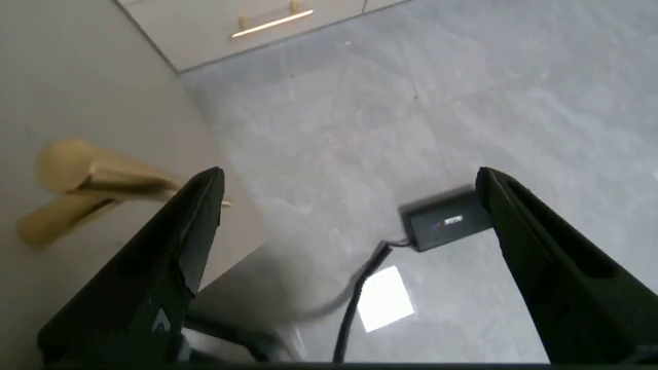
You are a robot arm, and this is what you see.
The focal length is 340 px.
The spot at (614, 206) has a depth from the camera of 31.2 inches.
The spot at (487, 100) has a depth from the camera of 31.8 inches.
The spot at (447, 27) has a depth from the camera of 32.7 inches.
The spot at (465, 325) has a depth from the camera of 29.0 inches.
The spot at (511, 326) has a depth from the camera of 29.1 inches.
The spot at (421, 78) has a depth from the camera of 31.8 inches.
